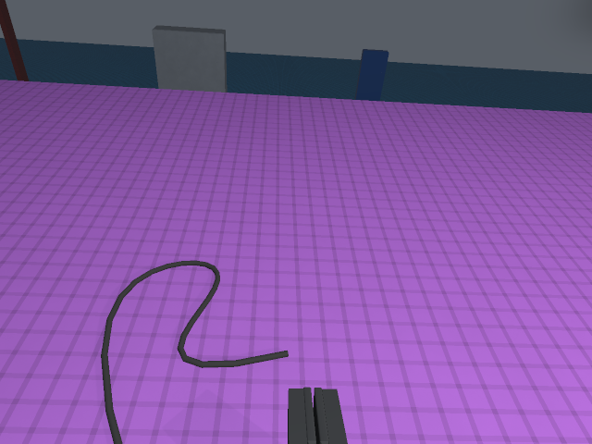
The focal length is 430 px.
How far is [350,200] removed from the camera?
52.9 cm

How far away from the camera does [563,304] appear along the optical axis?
40.8 centimetres

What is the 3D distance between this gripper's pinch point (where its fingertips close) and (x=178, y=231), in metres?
0.345

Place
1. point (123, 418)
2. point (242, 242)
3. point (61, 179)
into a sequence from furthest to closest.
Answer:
point (61, 179) → point (242, 242) → point (123, 418)

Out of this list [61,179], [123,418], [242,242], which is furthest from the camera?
[61,179]

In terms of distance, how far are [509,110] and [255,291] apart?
687 millimetres

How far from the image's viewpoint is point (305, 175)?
571 mm

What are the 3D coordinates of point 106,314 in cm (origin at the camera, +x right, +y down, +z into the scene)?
(-15.9, 7.8, 35.6)

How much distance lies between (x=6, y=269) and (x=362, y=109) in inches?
23.78

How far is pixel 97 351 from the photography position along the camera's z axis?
32.7 centimetres

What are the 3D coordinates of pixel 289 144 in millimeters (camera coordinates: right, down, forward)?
(-11, -116, 642)

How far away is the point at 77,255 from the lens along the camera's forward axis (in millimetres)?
411

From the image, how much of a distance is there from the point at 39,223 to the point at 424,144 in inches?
21.27

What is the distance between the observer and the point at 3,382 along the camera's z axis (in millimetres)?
300

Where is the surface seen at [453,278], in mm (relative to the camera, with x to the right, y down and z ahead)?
(156, 56, 426)

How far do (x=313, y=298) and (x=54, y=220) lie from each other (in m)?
0.291

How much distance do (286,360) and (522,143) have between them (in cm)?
58.0

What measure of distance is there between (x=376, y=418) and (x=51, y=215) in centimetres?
38.7

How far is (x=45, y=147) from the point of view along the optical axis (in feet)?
1.906

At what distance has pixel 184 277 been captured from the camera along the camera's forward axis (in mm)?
398

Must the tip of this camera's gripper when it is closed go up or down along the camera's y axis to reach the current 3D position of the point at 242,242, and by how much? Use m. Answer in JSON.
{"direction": "up", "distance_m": 0.037}

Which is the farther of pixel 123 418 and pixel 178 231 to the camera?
pixel 178 231

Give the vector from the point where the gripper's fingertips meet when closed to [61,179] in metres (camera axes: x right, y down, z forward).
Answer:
(-0.293, -0.110, 0.381)

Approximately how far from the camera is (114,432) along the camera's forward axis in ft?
0.897
